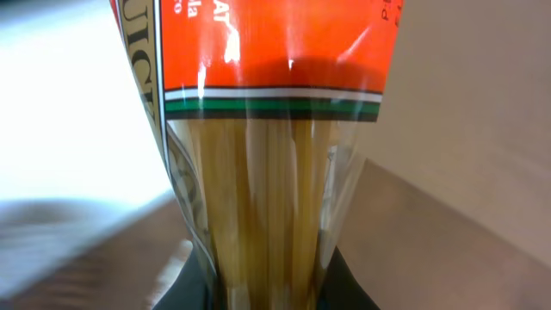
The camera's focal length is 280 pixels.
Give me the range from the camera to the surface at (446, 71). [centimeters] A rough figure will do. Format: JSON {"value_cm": 37}
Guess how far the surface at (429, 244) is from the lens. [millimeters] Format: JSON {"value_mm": 445}
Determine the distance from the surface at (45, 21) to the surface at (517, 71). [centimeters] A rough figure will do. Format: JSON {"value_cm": 57}
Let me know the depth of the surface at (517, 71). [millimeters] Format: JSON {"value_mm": 306}
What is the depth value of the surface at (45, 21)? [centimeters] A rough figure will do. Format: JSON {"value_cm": 35}
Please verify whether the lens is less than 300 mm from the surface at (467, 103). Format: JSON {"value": false}
